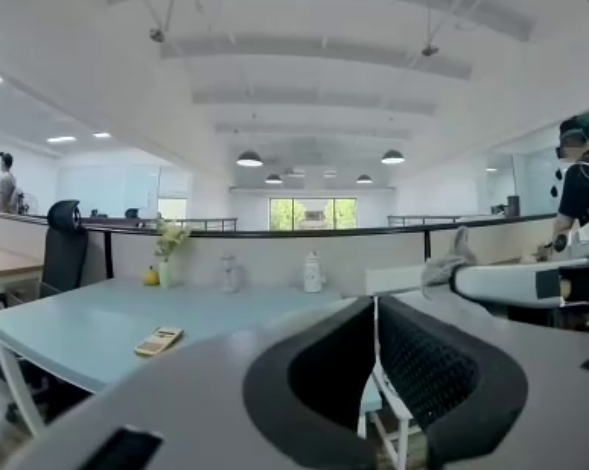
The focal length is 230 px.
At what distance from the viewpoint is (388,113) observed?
425.7 centimetres

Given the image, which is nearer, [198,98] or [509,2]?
[509,2]

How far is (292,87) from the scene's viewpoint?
13.328 ft

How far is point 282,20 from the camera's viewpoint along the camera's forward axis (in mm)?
2394

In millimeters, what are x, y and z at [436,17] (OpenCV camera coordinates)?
(1588, -2734, 1690)

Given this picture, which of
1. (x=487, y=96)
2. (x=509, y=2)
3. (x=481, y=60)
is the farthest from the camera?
(x=487, y=96)

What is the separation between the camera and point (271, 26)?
2.530 metres

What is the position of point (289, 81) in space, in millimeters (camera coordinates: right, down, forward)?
(-246, -2856, 3845)

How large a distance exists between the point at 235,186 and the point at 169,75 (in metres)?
3.155

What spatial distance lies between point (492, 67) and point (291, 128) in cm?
459.1

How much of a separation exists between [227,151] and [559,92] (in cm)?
713.3

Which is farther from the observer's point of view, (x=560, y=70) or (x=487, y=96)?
(x=487, y=96)

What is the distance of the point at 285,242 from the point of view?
118.6cm

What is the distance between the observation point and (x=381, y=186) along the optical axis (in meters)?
5.278

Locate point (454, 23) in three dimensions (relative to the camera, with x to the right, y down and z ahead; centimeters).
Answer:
(182.4, -264.8, 162.2)

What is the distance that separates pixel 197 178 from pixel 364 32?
4765mm

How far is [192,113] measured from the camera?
4514 millimetres

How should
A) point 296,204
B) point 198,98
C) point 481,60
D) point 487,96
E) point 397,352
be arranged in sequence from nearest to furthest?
point 397,352 → point 481,60 → point 487,96 → point 198,98 → point 296,204

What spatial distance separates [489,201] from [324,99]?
3982mm

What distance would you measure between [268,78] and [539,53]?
455.8 cm

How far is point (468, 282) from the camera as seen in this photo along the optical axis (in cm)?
13.3

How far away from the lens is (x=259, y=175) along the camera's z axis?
6136mm

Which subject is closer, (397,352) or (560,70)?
(397,352)
